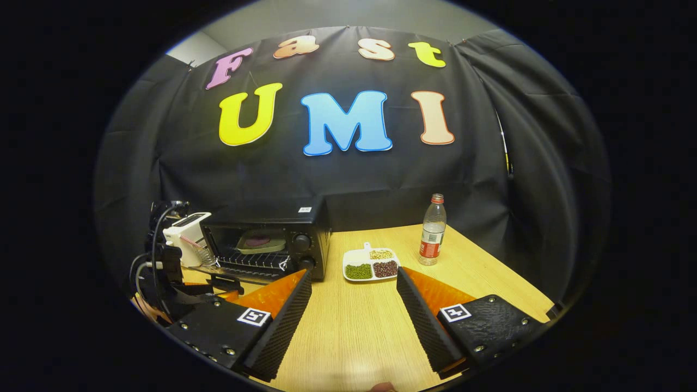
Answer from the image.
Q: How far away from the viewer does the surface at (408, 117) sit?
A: Estimated at 0.619 metres.
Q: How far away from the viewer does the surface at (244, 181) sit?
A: Estimated at 0.637 metres.
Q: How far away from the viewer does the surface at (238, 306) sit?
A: Estimated at 0.064 metres.
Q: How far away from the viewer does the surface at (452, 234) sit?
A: Estimated at 0.593 metres.
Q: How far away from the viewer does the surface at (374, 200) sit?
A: Estimated at 0.686 metres.
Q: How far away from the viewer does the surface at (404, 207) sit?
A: Estimated at 0.697 metres.
